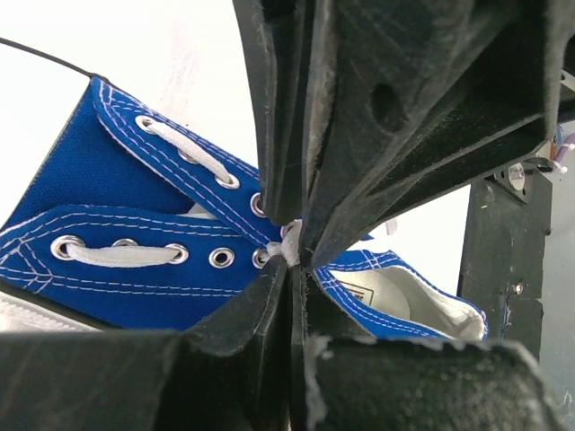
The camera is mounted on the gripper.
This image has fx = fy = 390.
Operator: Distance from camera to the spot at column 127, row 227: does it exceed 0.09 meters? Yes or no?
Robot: yes
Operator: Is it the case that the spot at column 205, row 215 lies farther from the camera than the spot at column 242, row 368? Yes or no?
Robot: yes
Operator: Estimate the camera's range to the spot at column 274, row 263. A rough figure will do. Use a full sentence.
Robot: The picture puts the spot at column 274, row 263 at a depth of 0.13 meters.
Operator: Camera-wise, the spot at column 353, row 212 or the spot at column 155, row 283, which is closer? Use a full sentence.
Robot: Out of the spot at column 353, row 212 and the spot at column 155, row 283, closest to the camera is the spot at column 353, row 212.
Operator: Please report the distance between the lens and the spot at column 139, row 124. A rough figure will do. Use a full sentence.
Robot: The distance between the lens and the spot at column 139, row 124 is 0.14 meters.
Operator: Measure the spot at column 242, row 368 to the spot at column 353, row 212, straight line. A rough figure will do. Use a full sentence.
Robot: The spot at column 242, row 368 and the spot at column 353, row 212 are 0.06 meters apart.
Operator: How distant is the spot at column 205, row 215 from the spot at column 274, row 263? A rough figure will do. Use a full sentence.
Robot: The distance separating the spot at column 274, row 263 and the spot at column 205, row 215 is roughly 0.03 meters.
